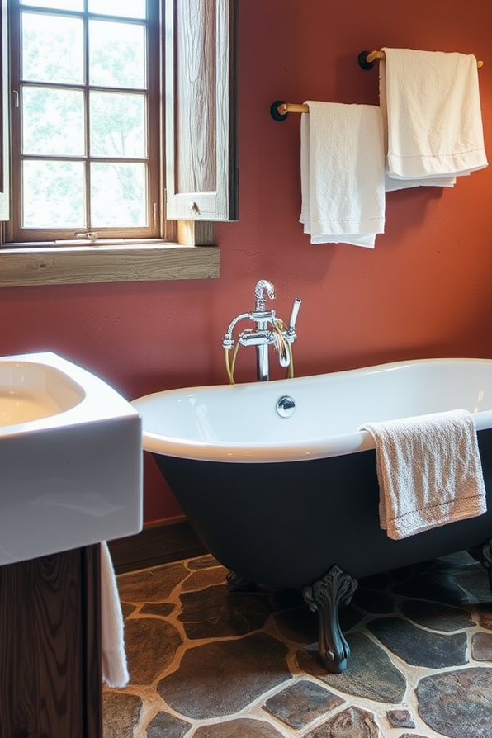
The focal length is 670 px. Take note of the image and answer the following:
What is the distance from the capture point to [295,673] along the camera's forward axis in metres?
1.89

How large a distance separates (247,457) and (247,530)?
25cm

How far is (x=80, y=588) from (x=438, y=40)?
255 centimetres

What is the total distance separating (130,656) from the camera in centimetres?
198

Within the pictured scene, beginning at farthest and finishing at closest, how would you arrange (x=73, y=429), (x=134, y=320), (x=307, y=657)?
(x=134, y=320) → (x=307, y=657) → (x=73, y=429)

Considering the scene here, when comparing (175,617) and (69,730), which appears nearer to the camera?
(69,730)

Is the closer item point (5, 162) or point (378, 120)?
point (5, 162)

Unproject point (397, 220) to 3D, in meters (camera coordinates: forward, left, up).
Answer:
(2.71, -0.62, 0.61)

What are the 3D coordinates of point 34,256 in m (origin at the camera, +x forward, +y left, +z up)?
(2.09, 0.66, 0.36)

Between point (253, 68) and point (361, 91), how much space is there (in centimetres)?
48

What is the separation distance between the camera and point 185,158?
220 cm

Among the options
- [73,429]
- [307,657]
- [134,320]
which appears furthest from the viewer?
[134,320]

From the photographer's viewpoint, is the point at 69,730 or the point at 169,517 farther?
the point at 169,517

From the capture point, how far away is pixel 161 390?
2358 millimetres

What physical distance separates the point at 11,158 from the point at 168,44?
0.67m

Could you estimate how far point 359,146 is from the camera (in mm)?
2419

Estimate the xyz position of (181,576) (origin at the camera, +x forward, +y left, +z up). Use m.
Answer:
(2.40, 0.22, -0.68)

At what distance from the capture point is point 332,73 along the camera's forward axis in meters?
2.45

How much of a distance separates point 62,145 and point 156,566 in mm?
1485

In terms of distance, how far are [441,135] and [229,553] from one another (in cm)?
175

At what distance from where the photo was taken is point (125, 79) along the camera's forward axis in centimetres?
227

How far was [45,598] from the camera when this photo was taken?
988 mm

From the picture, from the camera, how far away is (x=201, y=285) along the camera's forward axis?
2.39 metres
